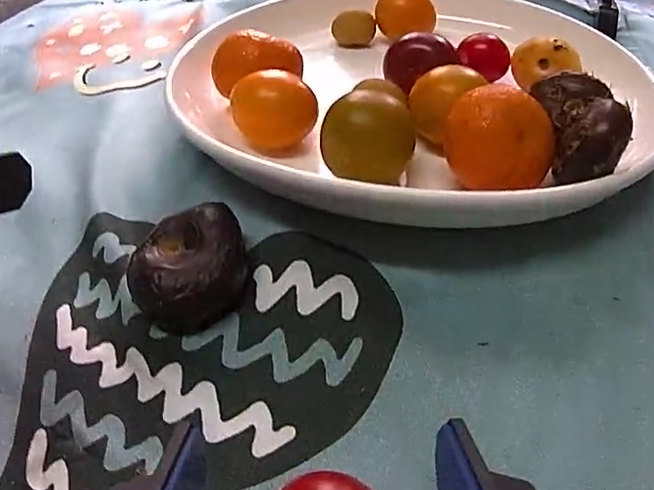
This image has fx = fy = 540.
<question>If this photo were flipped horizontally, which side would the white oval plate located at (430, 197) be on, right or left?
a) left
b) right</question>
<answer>a</answer>
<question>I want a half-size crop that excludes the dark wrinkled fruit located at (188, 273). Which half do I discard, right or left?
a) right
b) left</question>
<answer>b</answer>
